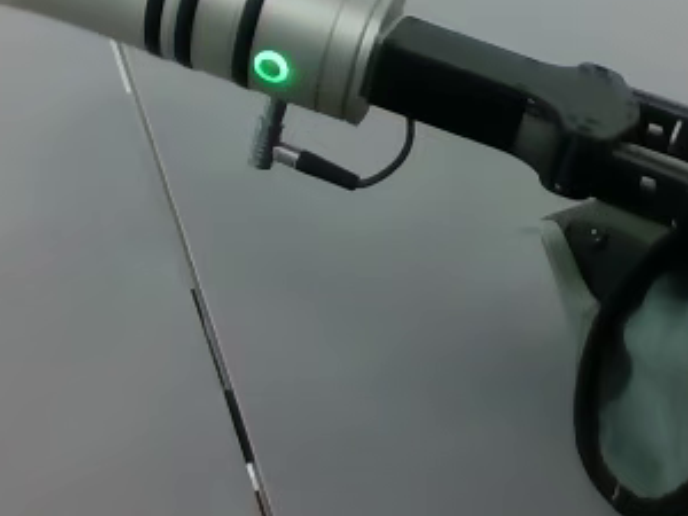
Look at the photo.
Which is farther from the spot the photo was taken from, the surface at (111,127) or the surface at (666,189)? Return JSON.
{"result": "surface at (111,127)"}
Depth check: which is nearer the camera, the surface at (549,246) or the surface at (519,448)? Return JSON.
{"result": "surface at (549,246)"}
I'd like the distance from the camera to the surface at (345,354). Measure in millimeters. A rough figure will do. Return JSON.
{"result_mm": 765}
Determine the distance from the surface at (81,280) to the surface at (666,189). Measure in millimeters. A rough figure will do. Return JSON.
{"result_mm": 360}
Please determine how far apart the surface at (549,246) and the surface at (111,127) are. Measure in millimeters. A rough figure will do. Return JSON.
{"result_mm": 246}
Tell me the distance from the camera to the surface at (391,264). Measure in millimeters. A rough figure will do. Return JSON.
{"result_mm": 773}
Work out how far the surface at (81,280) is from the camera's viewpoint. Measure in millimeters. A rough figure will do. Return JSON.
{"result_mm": 737}
